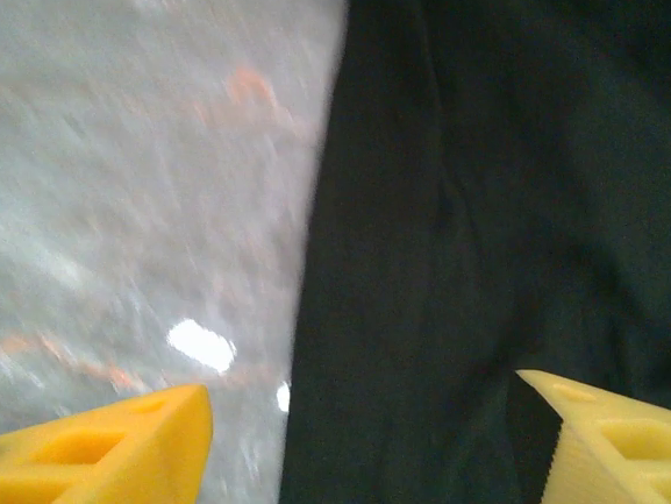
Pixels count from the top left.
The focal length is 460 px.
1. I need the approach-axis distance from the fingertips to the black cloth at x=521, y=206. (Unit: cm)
11.7 cm
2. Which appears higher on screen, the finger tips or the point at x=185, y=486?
the finger tips
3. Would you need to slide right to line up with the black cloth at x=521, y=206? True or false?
true
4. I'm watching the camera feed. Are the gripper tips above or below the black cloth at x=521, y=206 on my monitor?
below
